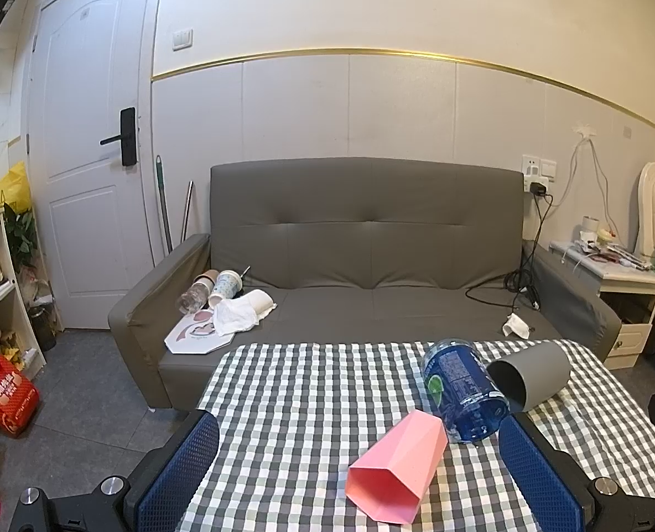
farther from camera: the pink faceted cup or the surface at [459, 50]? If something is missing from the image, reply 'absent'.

The surface at [459, 50].

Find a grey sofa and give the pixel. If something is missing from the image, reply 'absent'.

[365, 259]

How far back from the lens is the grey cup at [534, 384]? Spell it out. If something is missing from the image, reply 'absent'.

Thirty centimetres.

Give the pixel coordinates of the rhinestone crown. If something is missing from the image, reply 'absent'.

absent

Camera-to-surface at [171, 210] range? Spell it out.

One hundred thirty-four centimetres.

